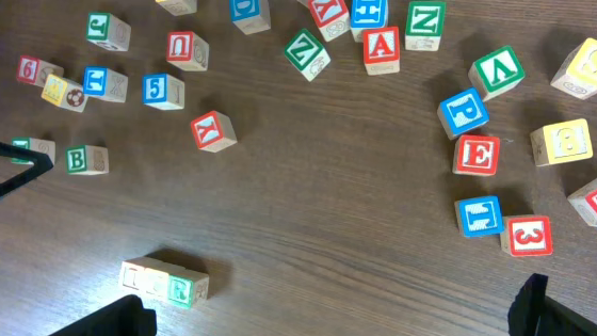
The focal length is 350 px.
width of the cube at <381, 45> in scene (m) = 0.03
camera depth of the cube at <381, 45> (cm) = 30
